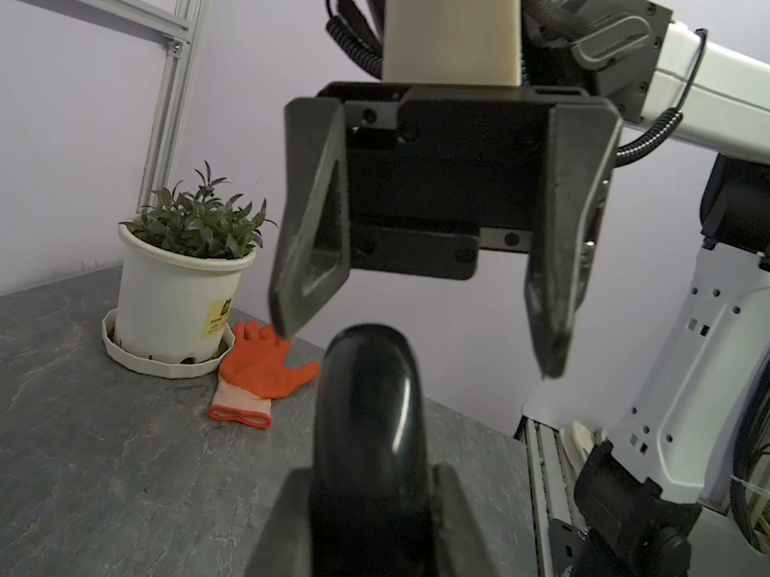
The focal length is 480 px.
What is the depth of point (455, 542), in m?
0.07
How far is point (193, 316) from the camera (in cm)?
57.7
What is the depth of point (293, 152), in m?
0.15
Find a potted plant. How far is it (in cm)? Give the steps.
Pixel: (192, 238)
Edges: (121, 238), (236, 286)
Span in the image = sqrt((236 - 121)^2 + (286 - 238)^2) = 125 px
True span: about 14.1 cm
Depth = focal length * true span / span in the image = 480 * 14.1 / 125 = 54.1 cm
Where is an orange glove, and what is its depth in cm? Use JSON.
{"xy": [254, 368], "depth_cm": 62.0}
